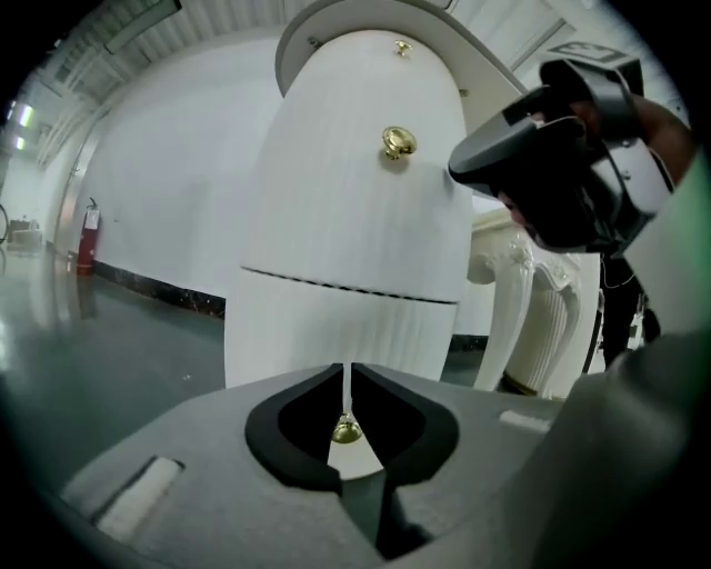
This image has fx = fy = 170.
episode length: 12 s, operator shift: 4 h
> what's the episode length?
The episode length is 12 s.
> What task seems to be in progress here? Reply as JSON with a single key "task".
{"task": "operating a white cabinet by its gold knobs"}
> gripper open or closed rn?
The gripper's jaws look closed or nearly closed at the tips.
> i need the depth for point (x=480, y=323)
Approximately 0.722 metres
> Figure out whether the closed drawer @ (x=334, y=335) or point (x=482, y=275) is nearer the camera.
The closed drawer @ (x=334, y=335)
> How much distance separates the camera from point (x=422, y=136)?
Approximately 0.124 metres
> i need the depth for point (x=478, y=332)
Approximately 0.724 metres
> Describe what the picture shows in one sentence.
A fisheye wrist view shows a white cabinet with round gold knobs in a room with a shiny grey floor, with a second gripper-like device at the upper right and a red fire extinguisher by the wall on the left.
